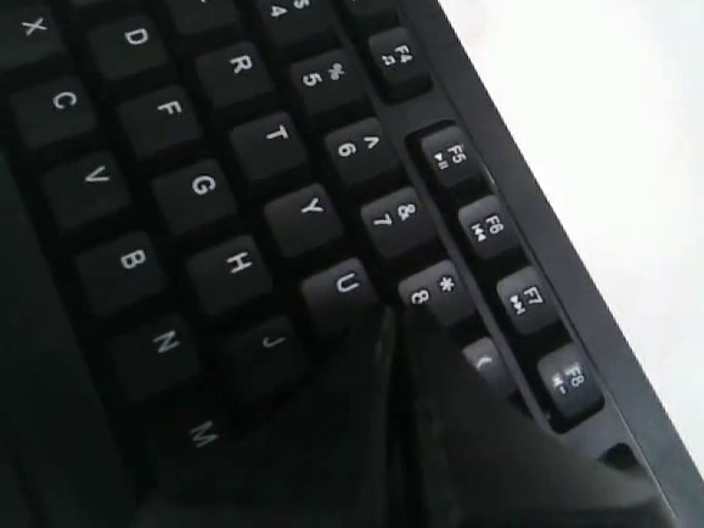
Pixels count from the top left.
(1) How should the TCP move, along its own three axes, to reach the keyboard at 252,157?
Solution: left by 1.2 inches, up by 1.5 inches and forward by 1.1 inches
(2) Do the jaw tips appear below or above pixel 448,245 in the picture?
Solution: below
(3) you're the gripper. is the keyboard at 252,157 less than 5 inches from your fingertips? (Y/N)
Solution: Y
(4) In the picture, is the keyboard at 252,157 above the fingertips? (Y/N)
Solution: Y
